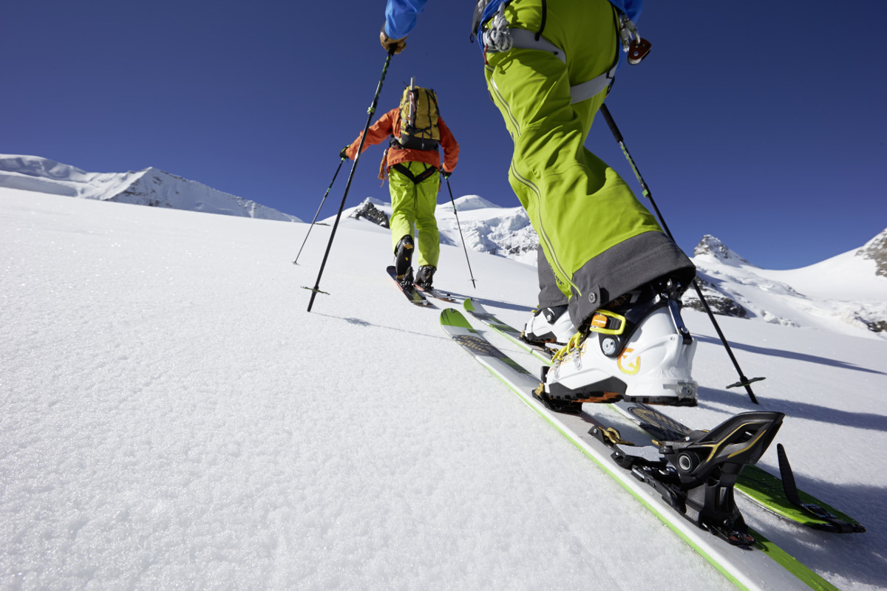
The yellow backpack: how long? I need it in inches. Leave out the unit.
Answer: 17
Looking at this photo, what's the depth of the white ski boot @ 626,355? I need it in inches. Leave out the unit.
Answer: 31
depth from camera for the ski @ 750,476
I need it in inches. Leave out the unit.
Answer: 33
